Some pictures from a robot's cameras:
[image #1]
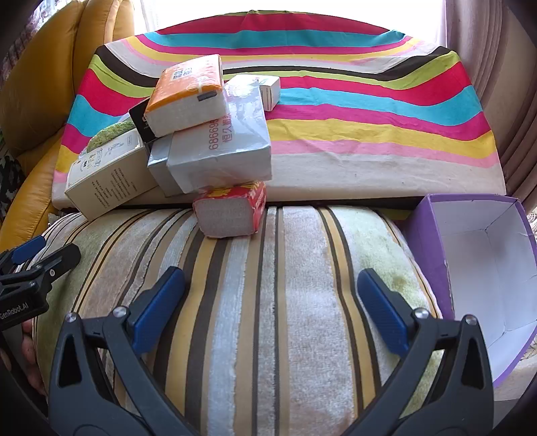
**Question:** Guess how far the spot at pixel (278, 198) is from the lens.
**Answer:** Maybe 18.6 cm.

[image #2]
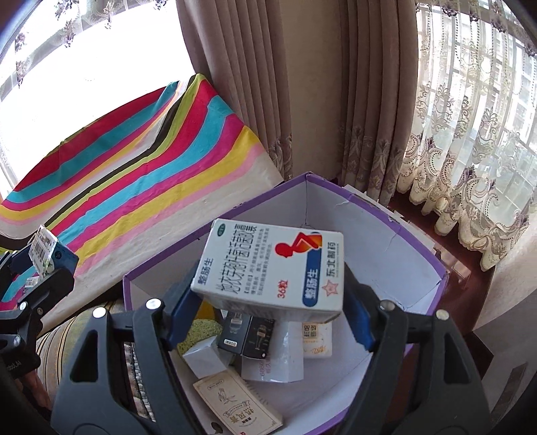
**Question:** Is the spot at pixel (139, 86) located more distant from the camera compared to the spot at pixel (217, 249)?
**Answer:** Yes

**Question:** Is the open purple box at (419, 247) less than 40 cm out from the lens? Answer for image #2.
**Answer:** Yes

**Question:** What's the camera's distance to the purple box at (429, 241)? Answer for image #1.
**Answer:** Roughly 15.8 cm from the viewpoint.

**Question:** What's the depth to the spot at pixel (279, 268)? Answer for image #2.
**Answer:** It's about 8.8 cm away.

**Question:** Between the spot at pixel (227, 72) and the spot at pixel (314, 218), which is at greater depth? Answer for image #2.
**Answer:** The spot at pixel (227, 72), it's more distant.

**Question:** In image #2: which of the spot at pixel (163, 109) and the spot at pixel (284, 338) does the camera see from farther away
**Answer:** The spot at pixel (163, 109) is farther.

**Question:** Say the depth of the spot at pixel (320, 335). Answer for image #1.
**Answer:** Roughly 7.6 cm.

